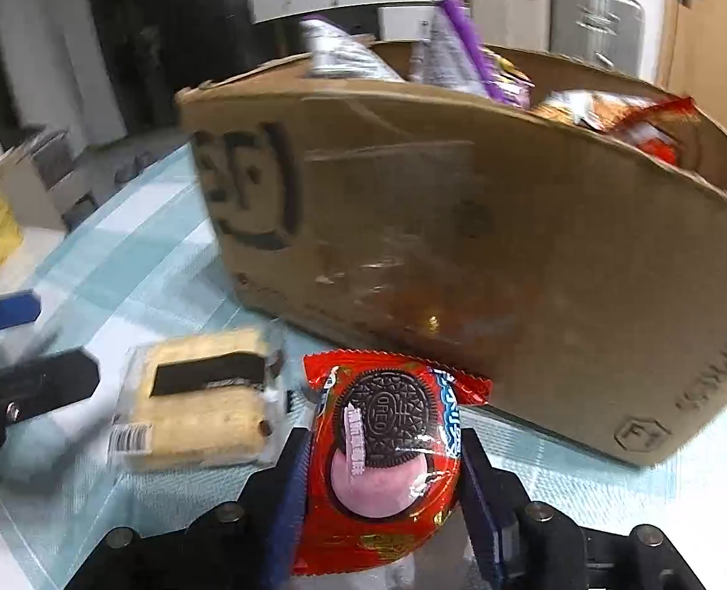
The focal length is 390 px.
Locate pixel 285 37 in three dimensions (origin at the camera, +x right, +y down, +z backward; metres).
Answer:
(-0.395, -1.303, -1.573)

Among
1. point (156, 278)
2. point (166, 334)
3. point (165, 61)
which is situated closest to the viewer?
point (166, 334)

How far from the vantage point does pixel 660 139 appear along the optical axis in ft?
0.329

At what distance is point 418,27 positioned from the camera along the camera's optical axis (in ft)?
4.116

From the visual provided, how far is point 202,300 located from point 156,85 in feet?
8.332

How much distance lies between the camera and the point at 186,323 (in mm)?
183

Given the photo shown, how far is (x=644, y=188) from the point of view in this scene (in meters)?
0.050

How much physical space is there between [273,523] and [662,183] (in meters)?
0.099

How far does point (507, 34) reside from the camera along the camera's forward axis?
3.689 ft

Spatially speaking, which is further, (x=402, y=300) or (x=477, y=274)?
(x=402, y=300)

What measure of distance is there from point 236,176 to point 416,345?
77 mm

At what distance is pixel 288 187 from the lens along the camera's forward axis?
101 millimetres

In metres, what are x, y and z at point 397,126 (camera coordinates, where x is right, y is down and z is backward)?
(0.006, -0.034, -0.072)

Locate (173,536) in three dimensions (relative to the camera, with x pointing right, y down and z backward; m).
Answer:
(-0.044, 0.052, -0.066)

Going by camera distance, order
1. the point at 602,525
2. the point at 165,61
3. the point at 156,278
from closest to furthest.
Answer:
the point at 602,525, the point at 156,278, the point at 165,61

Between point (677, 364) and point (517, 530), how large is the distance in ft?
0.170

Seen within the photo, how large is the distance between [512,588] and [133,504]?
0.447 feet

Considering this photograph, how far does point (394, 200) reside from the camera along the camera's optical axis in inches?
3.33

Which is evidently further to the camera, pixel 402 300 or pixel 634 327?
pixel 402 300

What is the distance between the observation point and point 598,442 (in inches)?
3.77

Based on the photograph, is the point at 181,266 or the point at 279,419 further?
the point at 181,266

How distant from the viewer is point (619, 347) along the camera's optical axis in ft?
0.236

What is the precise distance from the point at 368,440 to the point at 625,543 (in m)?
0.071
